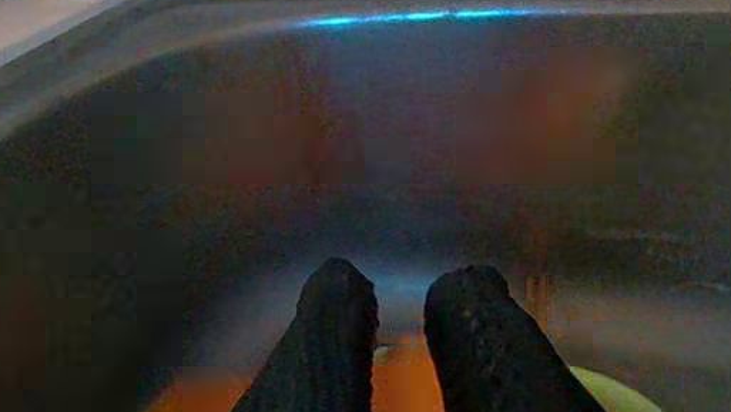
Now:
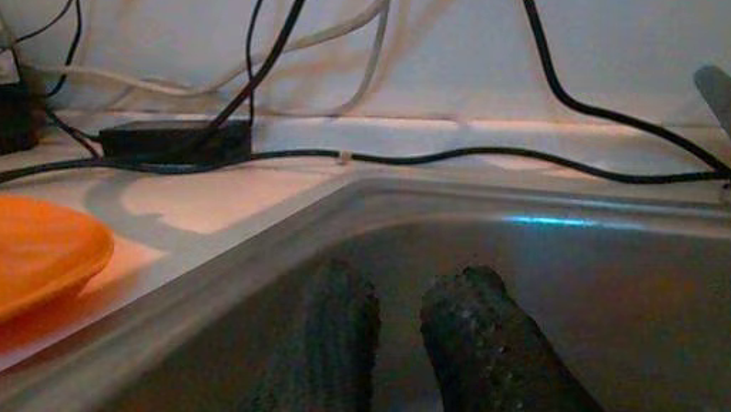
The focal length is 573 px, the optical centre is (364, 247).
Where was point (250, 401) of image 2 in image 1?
on the gripper
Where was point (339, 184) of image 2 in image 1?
[122, 1]
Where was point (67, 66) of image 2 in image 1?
out of view
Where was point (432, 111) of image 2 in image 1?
out of view
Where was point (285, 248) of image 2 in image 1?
[6, 107]
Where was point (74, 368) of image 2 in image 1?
out of view
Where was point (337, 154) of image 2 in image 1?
out of view
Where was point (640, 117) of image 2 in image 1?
out of view
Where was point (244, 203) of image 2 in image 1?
out of view
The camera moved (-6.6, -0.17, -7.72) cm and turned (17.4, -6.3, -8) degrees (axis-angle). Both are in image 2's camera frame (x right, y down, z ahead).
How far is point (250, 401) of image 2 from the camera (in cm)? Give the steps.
Match in image 1: it moves with the camera, so can't triangulate
Depth ≈ 6.9 cm
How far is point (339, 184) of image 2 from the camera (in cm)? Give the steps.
Match in image 1: (122, 1)
Lens distortion: small
Corrected for the turn = (122, 1) rotated by (-17.4, 6.3, 8) degrees = (230, 170)
Shift in x = 230 - 339 = -109 px
Pixels from centre = 230 - 364 = -134 px
Depth = (focal length * move right - pixels from centre * move ahead) / shift = (573 * (-6.6) - (-134) * (-7.72)) / (-109) = (-3781.8 - 1034.48) / (-109) = -4816.28 / (-109) = 44.2 cm
